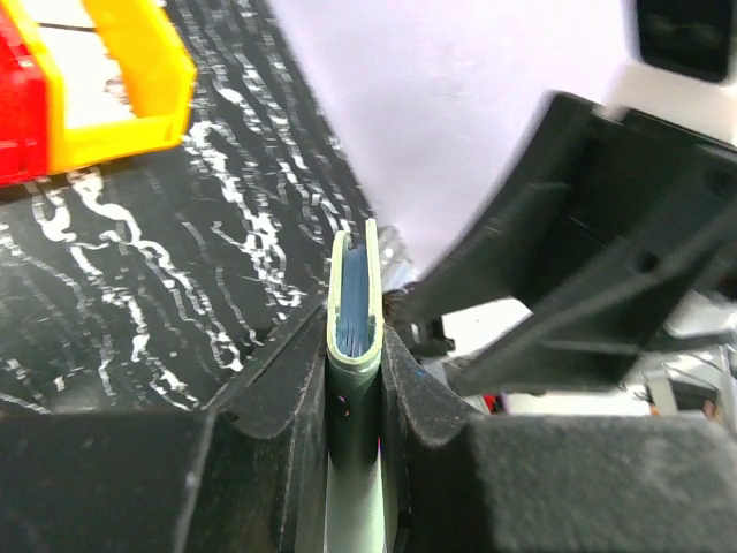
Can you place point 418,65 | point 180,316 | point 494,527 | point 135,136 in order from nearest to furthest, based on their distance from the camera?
point 494,527
point 135,136
point 180,316
point 418,65

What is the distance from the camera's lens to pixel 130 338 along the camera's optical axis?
341 mm

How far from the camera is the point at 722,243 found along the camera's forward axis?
0.150 metres

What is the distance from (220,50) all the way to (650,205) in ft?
1.607

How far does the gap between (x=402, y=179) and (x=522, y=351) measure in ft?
1.846

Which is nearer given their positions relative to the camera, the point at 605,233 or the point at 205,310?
the point at 605,233

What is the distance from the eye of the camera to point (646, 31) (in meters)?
0.173

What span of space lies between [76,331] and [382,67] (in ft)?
1.679

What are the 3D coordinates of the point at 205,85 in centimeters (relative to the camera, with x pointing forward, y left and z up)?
(47.5, 16.4, 20.6)

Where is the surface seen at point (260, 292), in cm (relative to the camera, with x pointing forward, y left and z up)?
(46.8, 10.3, -1.2)

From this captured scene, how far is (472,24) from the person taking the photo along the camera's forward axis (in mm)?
559

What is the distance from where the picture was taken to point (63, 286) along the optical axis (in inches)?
12.22

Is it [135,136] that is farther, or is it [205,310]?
[205,310]

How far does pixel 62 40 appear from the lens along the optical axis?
332 mm

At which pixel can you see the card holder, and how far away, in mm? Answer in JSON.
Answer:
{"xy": [351, 297], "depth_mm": 125}

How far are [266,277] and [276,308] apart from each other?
0.115 ft

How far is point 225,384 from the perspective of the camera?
0.402 m

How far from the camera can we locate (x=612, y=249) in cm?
16.3
